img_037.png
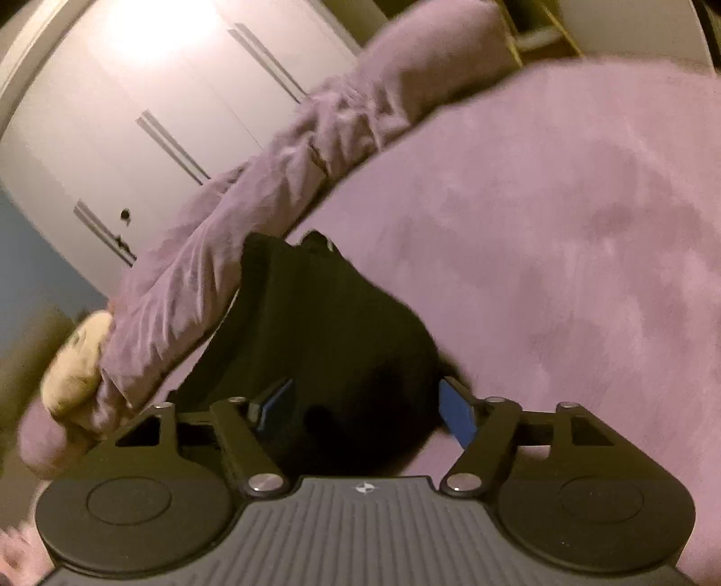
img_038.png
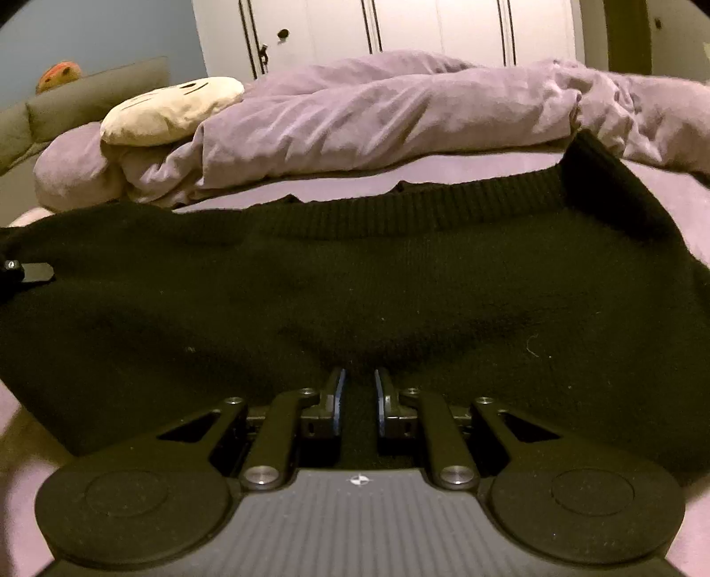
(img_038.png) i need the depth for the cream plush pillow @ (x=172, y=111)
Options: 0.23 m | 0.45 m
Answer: 0.45 m
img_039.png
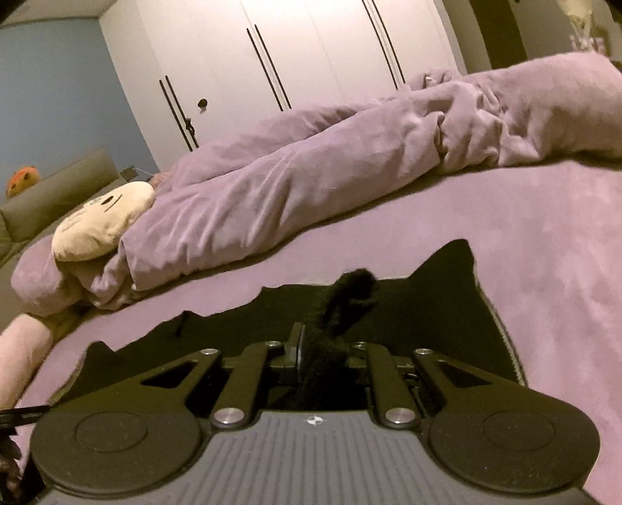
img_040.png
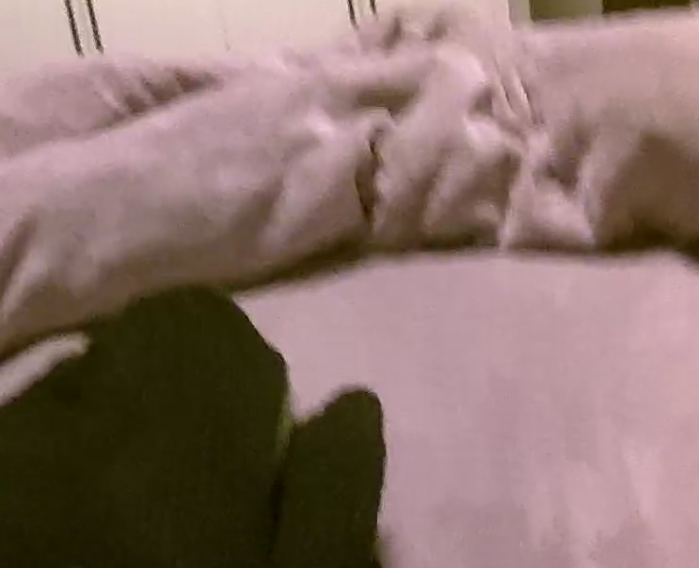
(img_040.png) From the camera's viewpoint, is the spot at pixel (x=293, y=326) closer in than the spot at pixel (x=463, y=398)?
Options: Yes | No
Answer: No
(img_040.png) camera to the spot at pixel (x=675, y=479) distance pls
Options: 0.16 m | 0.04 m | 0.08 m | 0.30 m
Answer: 0.30 m
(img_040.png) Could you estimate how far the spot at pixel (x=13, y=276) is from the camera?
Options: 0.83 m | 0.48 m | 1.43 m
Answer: 0.48 m
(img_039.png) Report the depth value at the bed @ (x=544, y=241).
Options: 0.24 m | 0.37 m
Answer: 0.24 m
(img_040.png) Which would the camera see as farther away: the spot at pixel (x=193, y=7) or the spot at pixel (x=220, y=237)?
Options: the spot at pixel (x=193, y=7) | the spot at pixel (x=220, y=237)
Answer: the spot at pixel (x=193, y=7)
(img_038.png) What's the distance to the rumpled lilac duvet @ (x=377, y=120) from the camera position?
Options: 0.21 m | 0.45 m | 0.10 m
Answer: 0.45 m
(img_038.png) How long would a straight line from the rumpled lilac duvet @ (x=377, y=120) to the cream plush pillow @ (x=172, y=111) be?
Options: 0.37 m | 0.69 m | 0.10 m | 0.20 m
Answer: 0.37 m
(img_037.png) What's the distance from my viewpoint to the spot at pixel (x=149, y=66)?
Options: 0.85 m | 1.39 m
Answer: 1.39 m
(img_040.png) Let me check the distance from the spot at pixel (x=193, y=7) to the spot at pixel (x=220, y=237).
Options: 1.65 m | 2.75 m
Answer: 1.65 m
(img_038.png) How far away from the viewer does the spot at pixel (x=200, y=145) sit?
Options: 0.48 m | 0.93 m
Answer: 0.48 m
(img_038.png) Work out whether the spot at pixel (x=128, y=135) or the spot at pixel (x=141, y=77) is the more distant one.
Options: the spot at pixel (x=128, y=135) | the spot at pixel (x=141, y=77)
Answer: the spot at pixel (x=141, y=77)
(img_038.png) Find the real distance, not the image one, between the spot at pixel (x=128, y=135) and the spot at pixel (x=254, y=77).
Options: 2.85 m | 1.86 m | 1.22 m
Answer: 1.86 m
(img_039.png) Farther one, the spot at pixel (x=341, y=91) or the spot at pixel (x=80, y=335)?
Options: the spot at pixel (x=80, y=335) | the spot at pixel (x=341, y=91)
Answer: the spot at pixel (x=341, y=91)
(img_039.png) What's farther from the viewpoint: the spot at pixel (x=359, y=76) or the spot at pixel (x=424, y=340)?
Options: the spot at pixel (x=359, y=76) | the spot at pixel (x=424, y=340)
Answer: the spot at pixel (x=359, y=76)
